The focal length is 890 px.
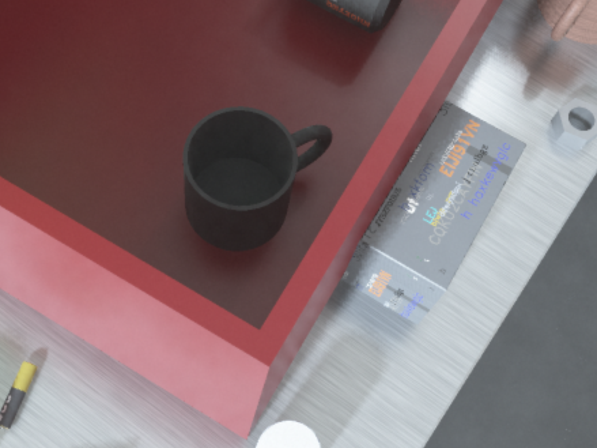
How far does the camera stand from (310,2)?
699 millimetres

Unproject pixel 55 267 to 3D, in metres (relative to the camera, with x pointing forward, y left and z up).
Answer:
(0.455, 0.126, -0.023)

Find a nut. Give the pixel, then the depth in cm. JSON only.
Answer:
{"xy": [582, 115], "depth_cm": 70.3}

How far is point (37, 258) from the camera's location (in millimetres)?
459

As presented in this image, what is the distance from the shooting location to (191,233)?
640 mm

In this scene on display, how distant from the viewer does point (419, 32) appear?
0.724 metres

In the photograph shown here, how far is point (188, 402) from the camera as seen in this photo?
59.2cm

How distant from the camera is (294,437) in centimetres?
53.9

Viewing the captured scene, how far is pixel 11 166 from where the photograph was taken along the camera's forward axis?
0.645 metres

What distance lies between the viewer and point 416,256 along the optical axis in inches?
22.29
